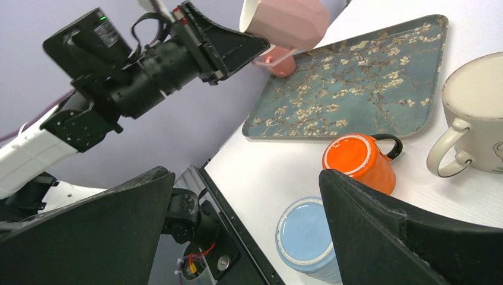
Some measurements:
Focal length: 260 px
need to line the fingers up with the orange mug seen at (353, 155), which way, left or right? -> Looks like right.
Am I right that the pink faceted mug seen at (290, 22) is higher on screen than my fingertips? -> Yes.
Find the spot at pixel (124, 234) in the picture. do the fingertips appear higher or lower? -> In the picture, the fingertips appear higher than the spot at pixel (124, 234).
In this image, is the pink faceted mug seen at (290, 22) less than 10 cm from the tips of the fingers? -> No.
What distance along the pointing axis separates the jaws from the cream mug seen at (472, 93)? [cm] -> 14 cm forward.
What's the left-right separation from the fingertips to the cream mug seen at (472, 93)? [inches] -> Should be 10 in to the right.
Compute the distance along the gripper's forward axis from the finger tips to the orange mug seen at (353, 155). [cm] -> 14 cm.
